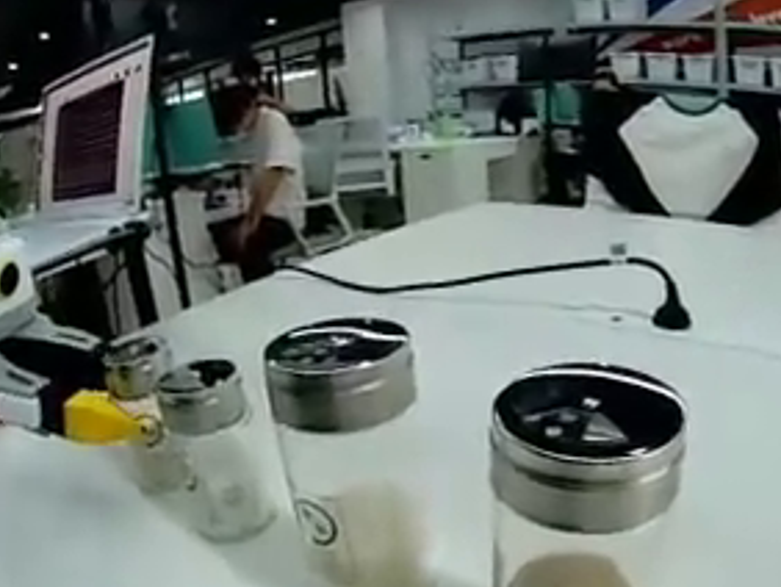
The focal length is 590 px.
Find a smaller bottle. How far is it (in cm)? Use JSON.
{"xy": [206, 408], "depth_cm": 25.4}
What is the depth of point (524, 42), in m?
3.567
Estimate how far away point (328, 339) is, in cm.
20.7
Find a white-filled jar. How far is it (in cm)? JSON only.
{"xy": [342, 377], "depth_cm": 18.6}
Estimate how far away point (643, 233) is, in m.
0.884
